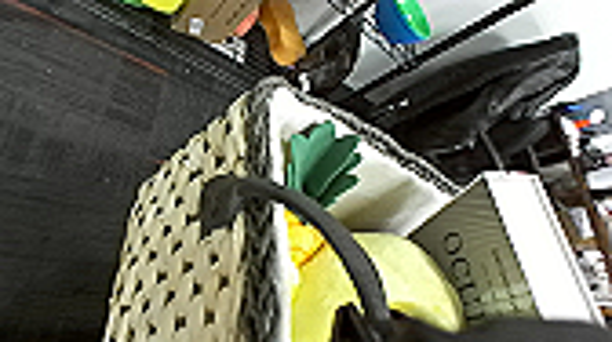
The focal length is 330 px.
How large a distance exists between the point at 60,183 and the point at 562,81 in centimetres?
158.3

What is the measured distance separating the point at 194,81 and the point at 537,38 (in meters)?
1.27

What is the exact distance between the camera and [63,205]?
0.74 m

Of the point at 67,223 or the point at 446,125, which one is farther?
the point at 446,125

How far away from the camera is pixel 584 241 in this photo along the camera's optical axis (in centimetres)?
207.6

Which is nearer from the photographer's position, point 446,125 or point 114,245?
point 114,245

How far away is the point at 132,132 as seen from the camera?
90.1 centimetres

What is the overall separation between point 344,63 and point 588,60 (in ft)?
3.70

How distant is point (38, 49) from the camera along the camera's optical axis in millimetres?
791

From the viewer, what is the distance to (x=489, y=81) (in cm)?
101.5

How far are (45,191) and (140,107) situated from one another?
33.1 centimetres

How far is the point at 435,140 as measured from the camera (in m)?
1.12

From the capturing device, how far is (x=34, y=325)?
655 millimetres

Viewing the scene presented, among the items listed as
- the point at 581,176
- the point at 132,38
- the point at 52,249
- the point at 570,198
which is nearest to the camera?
the point at 52,249

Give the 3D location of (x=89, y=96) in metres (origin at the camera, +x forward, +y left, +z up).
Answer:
(0.845, 0.553, 0.218)

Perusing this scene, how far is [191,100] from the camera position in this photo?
3.480ft

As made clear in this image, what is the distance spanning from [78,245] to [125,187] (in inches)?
6.98

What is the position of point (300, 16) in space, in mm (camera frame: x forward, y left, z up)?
(1199, 4, 604)

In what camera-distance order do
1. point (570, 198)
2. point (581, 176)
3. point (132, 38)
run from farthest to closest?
point (570, 198), point (581, 176), point (132, 38)

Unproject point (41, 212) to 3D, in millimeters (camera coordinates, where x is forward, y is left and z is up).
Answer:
(714, 572, -72)

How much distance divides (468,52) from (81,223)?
143.3 centimetres

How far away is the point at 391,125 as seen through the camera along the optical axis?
1224 millimetres

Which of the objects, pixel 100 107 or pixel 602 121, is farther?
pixel 602 121
